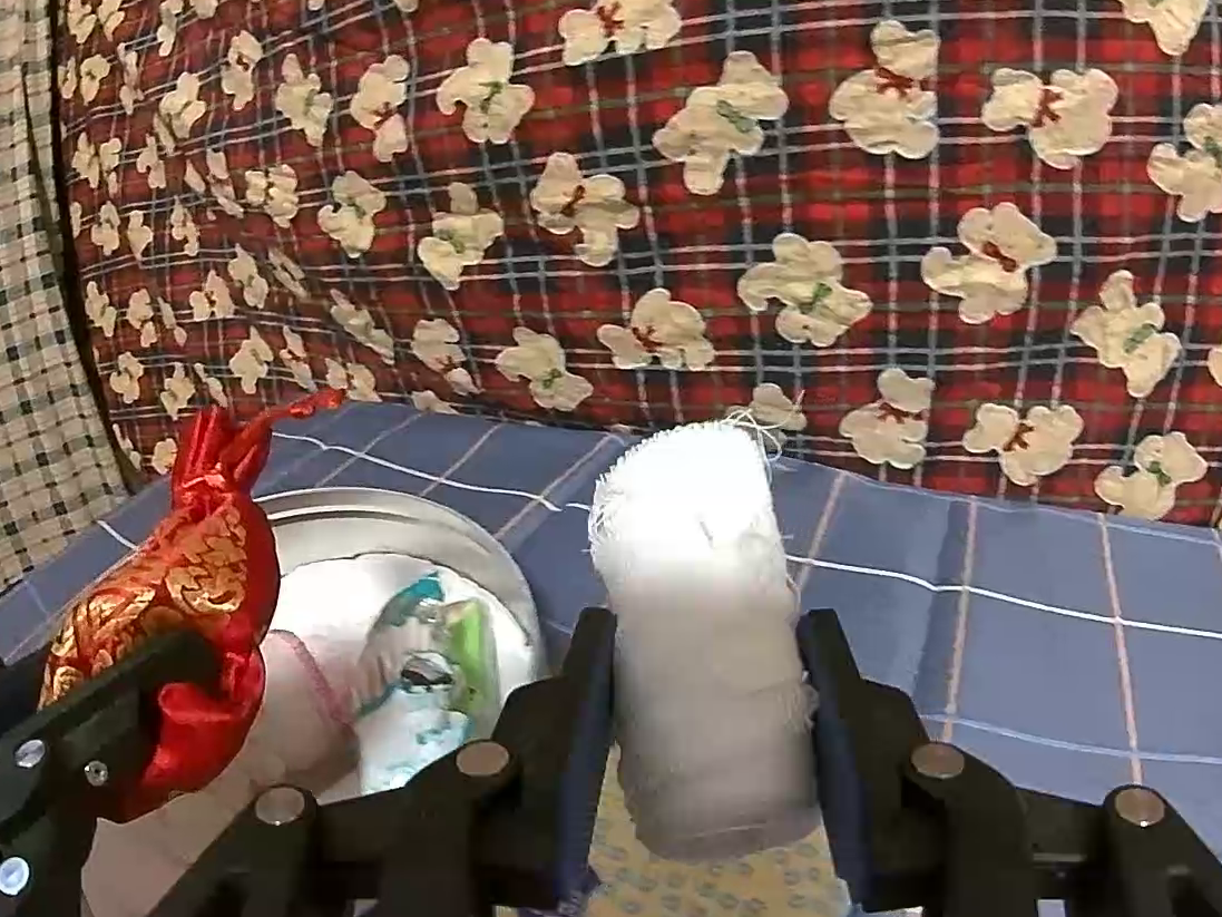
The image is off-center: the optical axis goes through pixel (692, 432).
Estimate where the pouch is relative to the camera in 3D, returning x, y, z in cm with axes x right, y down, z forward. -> (-10.5, 3.2, 10.2)
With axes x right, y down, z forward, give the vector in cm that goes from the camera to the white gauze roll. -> (0.0, 3.0, 10.3)
